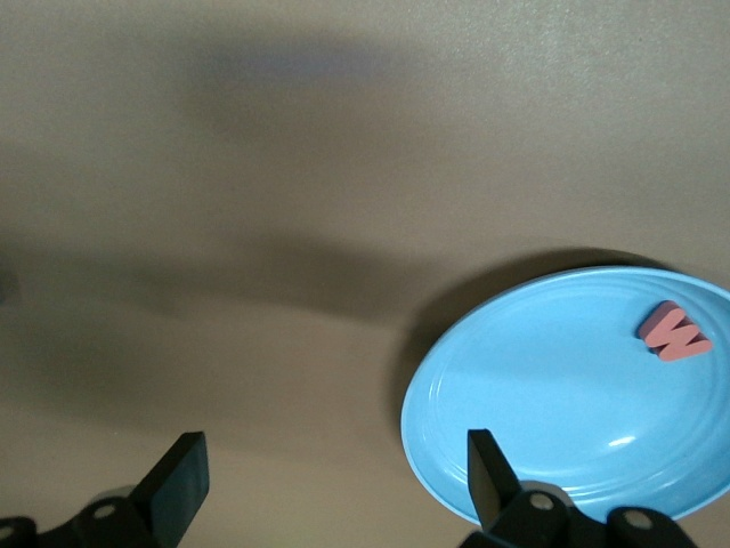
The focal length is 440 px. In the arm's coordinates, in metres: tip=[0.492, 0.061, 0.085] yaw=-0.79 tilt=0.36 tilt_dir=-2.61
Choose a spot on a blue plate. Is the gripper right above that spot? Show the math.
Blue plate: at (548, 401)
Where the gripper would land: (360, 312)
Offset right in the picture ≈ 0.110 m
Offset up in the picture ≈ -0.055 m
Picture right, in the arm's axes = (cos(yaw), sin(yaw)) = (cos(-0.79), sin(-0.79)) = (0.704, -0.710)
Picture up, in the arm's axes = (-sin(yaw), cos(yaw)) = (0.710, 0.704)
Move = offset right × picture right + offset up × picture up = 0.110 × (0.704, -0.710) + (-0.055) × (0.710, 0.704) = (0.038, -0.117) m
Goal = tip + move = (0.492, 0.061) + (0.038, -0.117) = (0.530, -0.056) m
Distance to move = √(0.038² + (-0.117)²) = 0.123 m
Lined up (within 0.02 m)? 0.123 ≥ 0.02, so no
